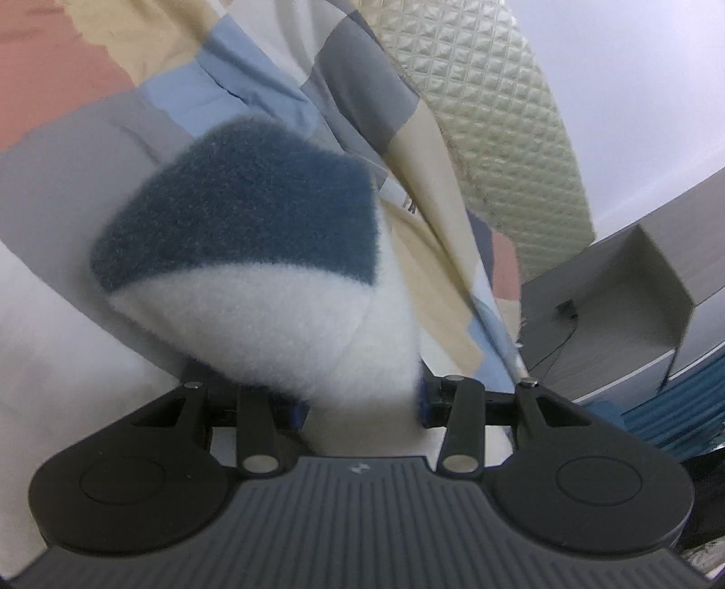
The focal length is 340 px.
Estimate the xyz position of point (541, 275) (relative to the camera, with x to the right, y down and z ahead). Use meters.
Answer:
(0.730, -0.036, 1.253)

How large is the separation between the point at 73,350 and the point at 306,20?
1.599 feet

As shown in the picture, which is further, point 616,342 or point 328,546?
point 616,342

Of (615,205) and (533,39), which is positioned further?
(615,205)

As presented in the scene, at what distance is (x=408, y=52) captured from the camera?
0.696 m

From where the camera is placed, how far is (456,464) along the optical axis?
60 mm

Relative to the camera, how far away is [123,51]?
0.634 ft

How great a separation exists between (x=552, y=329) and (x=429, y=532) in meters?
1.677

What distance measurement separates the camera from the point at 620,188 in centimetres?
106.0

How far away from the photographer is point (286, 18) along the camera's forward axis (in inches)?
14.36

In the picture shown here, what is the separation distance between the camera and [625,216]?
112.6cm

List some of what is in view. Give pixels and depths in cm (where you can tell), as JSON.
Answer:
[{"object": "plain white wall", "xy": [635, 68]}, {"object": "padded headboard", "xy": [490, 100], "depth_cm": 77.7}, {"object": "fluffy fleece garment", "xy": [254, 272]}, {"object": "patchwork bedcover", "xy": [190, 91], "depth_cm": 25.5}]

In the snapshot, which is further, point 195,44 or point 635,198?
point 635,198

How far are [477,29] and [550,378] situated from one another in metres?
1.398

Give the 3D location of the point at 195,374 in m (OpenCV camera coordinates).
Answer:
(-0.078, 0.042, 0.142)

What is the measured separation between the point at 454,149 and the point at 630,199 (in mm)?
934

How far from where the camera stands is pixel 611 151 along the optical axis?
951 millimetres

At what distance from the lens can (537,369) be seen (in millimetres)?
1398
